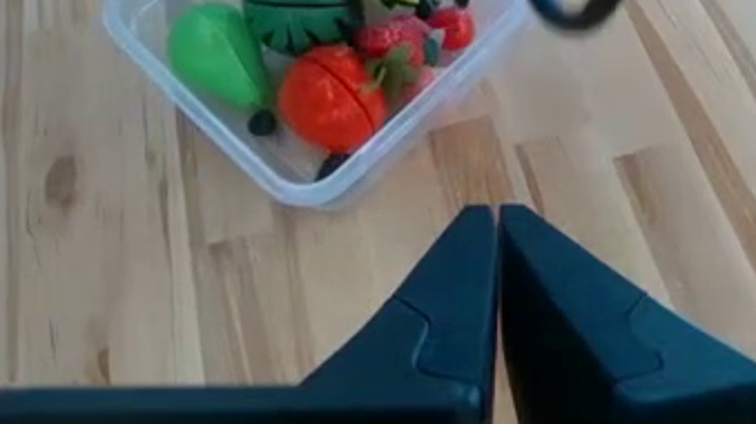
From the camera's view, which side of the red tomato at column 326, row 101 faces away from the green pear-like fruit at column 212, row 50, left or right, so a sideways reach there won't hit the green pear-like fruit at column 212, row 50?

right

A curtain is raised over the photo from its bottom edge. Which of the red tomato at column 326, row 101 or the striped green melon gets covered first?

the red tomato

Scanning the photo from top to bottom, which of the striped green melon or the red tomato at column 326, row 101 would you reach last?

the red tomato

